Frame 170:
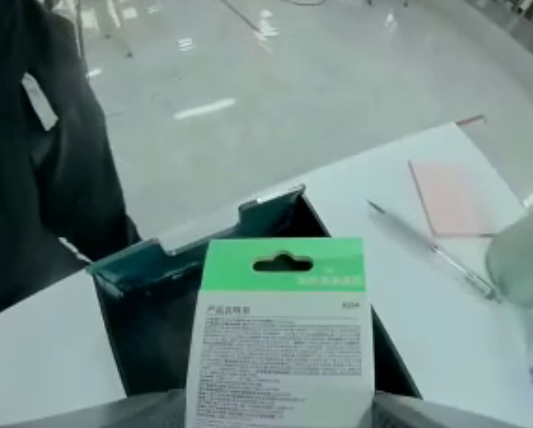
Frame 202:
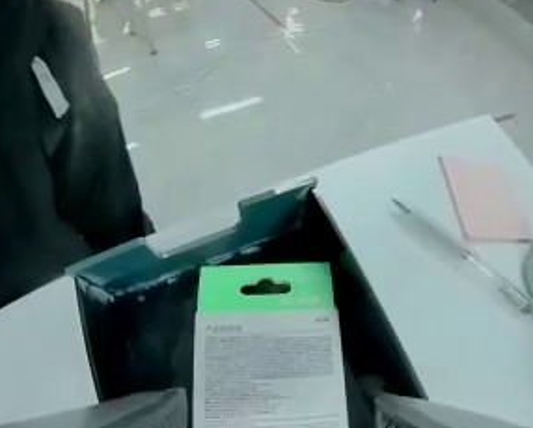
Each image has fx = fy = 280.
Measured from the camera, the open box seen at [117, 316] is 0.14m away.
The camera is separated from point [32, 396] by 0.13m.
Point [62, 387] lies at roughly 0.13m from the camera.
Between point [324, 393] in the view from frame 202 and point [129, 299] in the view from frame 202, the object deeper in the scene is point [129, 299] in the view from frame 202.
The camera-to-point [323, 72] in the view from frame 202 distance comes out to 1.47m.
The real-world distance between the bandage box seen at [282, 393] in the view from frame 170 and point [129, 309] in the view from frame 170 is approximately 0.11m.
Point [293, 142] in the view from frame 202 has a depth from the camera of 1.21m.
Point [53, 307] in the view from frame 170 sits 0.17m from the camera.
